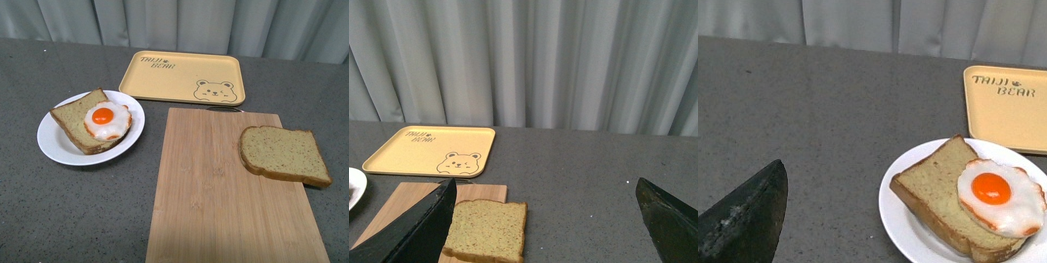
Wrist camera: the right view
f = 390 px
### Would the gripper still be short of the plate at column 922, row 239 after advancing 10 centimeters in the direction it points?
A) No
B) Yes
B

